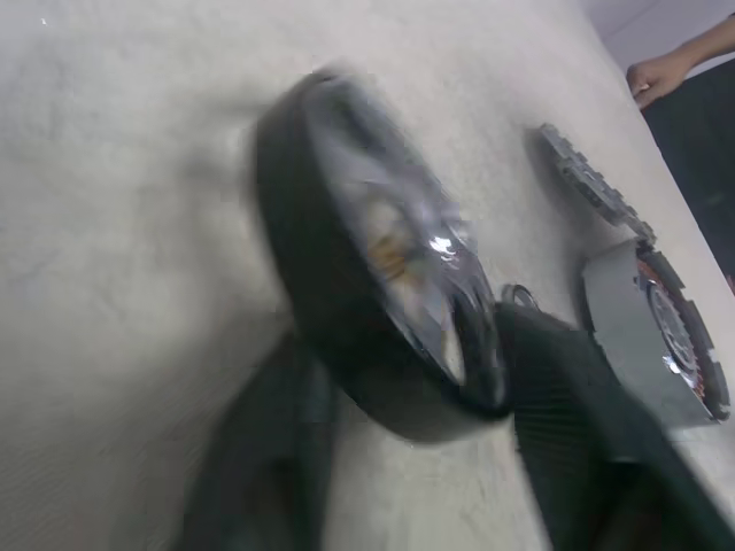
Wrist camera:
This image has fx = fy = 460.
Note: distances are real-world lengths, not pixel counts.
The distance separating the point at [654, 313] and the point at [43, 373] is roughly 21.8 cm.
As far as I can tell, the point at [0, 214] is 7.8 cm from the camera.
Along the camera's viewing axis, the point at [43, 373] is 7.2 cm out.
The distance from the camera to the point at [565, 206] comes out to 26.9 cm.
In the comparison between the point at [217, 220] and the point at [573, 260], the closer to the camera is the point at [217, 220].
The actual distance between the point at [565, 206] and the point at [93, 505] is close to 26.8 cm.
